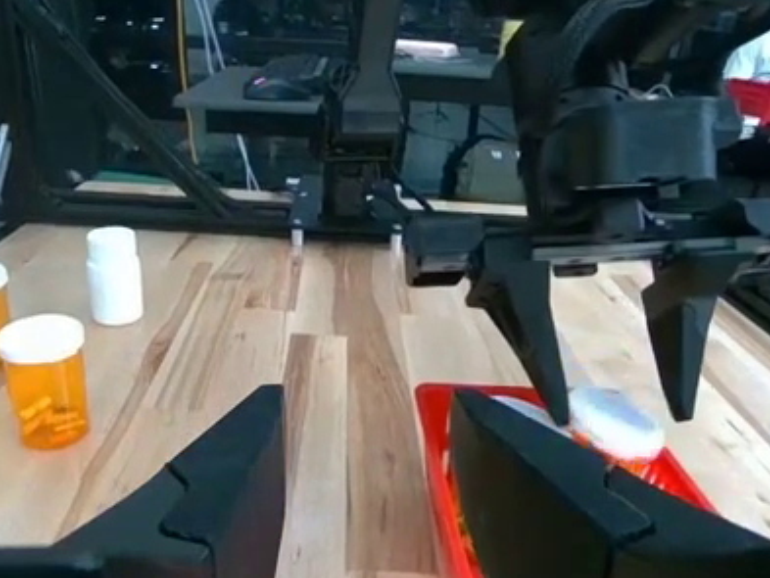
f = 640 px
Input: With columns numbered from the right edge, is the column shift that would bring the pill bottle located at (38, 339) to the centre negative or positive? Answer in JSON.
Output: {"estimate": "negative"}
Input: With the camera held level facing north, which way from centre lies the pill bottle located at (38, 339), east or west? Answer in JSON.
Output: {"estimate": "west"}
